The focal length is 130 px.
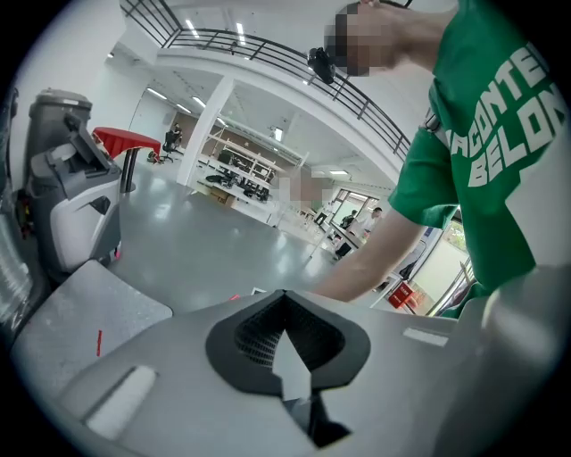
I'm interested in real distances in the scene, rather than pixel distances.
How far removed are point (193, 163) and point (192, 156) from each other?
14.6cm

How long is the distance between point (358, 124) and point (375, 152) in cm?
69.7

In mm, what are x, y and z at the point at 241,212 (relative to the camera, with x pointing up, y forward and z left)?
(246, 2852, 930)

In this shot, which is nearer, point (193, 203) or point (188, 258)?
point (188, 258)

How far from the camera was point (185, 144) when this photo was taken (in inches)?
188.93

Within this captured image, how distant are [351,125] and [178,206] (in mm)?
3296

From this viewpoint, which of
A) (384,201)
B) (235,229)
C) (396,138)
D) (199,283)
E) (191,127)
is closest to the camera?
(199,283)

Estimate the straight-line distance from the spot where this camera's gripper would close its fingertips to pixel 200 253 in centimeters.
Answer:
143.3

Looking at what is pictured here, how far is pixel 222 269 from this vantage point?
1.224 metres

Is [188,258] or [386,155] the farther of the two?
[386,155]

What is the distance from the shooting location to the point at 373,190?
4.553 m

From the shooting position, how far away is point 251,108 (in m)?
3.326

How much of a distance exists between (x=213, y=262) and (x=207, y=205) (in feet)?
4.723

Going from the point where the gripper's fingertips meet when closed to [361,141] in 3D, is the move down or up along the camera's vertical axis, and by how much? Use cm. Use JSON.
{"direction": "up", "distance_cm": 171.9}

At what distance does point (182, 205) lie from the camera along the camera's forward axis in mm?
1800

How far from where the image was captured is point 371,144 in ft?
7.396

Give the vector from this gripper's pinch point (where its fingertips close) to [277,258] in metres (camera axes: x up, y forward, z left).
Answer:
(-0.447, 1.827, 0.114)

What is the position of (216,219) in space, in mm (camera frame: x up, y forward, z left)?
(81, 2030, 1085)

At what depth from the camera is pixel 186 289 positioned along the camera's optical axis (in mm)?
830

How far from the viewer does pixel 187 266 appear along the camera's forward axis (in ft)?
3.304

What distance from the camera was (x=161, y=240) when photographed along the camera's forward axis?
1.039 m

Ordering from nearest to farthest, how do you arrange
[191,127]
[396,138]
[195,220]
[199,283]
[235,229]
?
[199,283]
[195,220]
[235,229]
[396,138]
[191,127]

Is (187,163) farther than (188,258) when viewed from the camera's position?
Yes

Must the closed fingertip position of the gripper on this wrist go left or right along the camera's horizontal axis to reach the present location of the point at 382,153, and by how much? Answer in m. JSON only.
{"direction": "right", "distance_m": 2.084}

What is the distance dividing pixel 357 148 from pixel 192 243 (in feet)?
10.491

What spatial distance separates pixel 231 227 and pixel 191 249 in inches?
34.93

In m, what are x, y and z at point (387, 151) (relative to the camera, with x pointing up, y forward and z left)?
(1.580, 2.297, -2.237)
